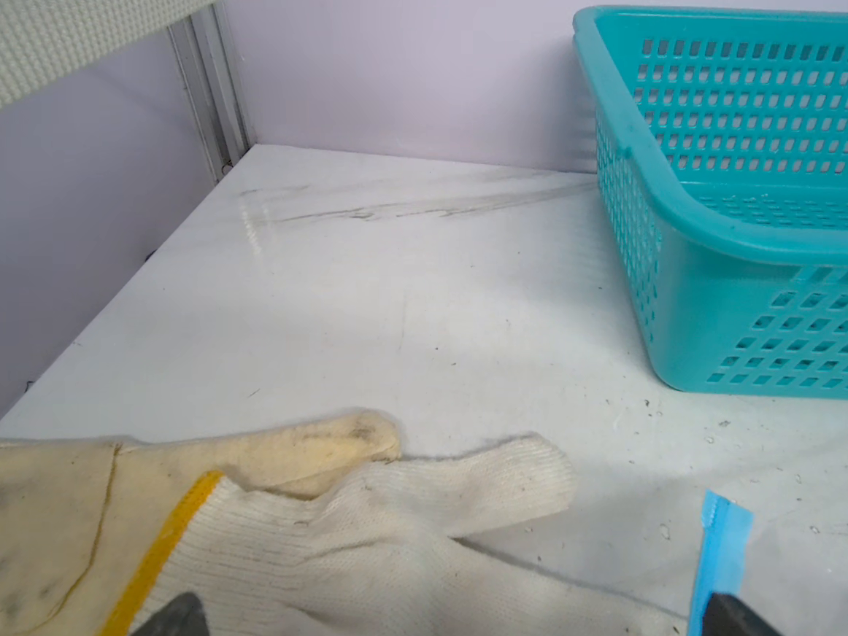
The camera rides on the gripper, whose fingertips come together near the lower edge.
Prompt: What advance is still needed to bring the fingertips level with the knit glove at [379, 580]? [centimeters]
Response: 5.1 centimeters

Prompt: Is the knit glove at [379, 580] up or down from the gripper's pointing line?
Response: down

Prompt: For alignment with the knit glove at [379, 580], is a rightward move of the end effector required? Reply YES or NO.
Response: NO

